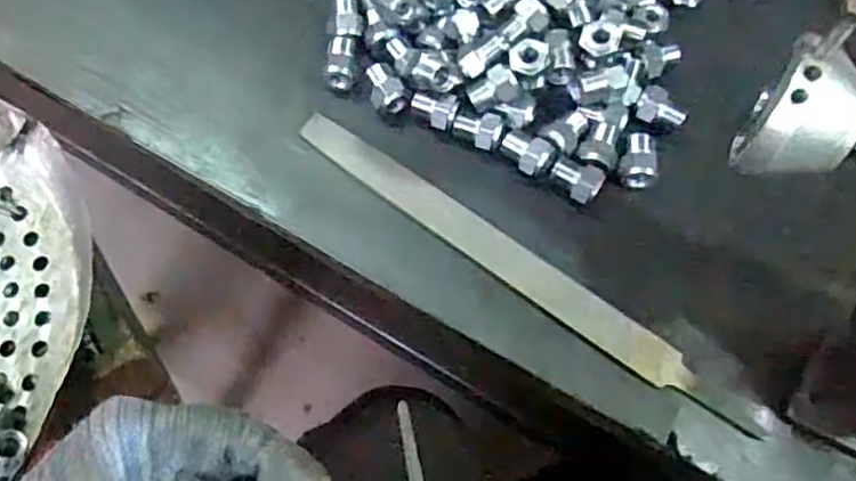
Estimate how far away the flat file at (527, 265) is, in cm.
41.8
